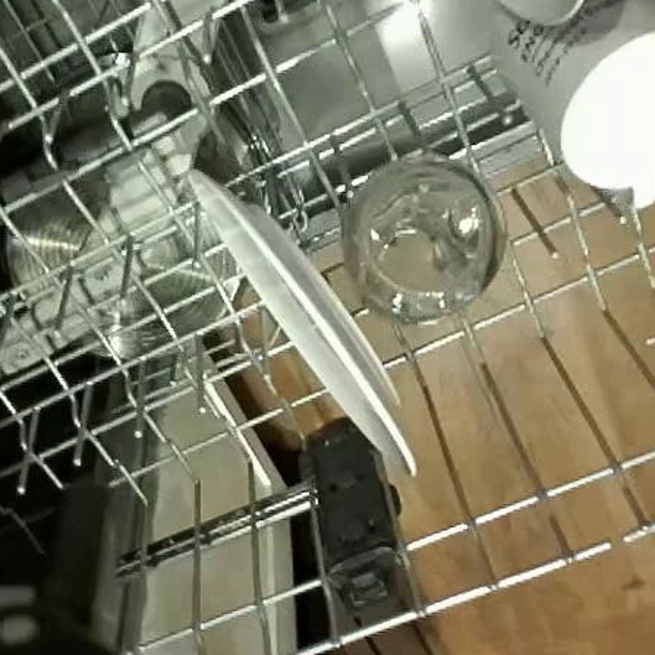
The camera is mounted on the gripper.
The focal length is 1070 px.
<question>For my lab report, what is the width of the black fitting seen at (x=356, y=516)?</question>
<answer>I'd put it at 2.1 inches.</answer>
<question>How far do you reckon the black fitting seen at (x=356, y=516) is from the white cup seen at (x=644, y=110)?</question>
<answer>I'd say 10.8 inches.</answer>
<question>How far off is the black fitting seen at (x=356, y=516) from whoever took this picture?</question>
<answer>25.5 inches from the camera.</answer>
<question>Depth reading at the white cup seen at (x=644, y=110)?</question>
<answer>Looks like 19.6 inches.</answer>
